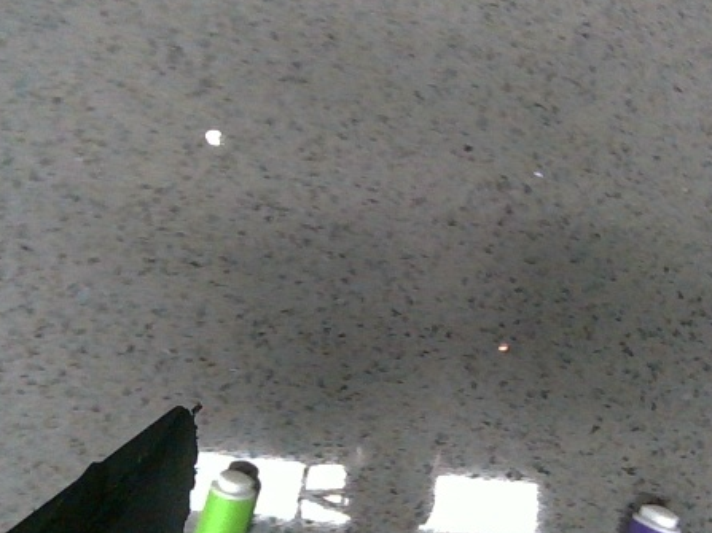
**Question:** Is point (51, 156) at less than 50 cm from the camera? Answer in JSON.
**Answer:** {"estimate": true}

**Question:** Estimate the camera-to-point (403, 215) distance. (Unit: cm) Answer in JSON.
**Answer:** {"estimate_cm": 21.7}

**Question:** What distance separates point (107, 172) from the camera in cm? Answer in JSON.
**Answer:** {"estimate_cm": 22.1}

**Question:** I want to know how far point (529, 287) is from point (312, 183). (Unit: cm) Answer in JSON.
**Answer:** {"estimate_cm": 8.1}

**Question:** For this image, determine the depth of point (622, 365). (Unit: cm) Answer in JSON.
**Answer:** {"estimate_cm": 20.8}

